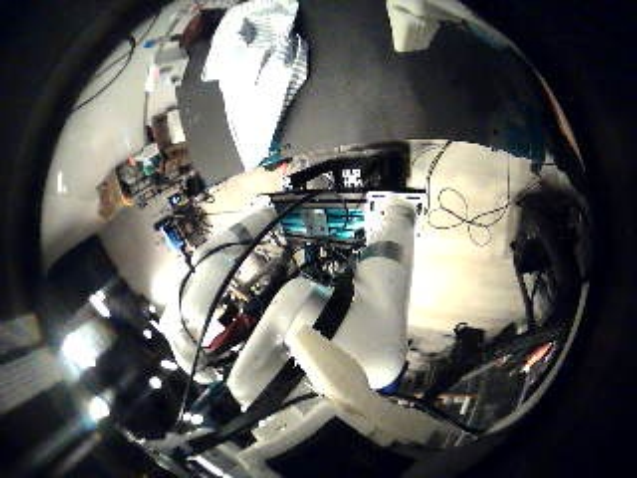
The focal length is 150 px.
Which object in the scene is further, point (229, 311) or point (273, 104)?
point (229, 311)

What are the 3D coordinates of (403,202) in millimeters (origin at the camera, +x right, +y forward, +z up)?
(188, 295, 73)

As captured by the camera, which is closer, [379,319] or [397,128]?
[379,319]

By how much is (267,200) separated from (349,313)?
493 millimetres

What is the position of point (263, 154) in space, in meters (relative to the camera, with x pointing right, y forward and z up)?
(-0.111, 0.287, 0.173)

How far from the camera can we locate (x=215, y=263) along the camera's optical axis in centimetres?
34.3

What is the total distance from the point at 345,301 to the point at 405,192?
10.35 inches

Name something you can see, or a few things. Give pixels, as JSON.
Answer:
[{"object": "dark tabletop", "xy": [349, 90]}, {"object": "white cloth", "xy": [255, 64]}]

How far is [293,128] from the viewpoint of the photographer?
0.26 meters

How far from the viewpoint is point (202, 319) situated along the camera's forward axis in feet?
0.89

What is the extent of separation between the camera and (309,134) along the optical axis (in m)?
0.25

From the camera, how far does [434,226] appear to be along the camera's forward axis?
901 mm

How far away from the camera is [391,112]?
0.539 ft

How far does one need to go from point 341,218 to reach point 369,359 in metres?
0.37

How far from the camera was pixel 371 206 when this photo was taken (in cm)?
34.6

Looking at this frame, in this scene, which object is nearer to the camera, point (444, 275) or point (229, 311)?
point (444, 275)

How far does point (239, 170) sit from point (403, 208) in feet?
1.53

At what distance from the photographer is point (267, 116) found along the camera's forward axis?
235 millimetres
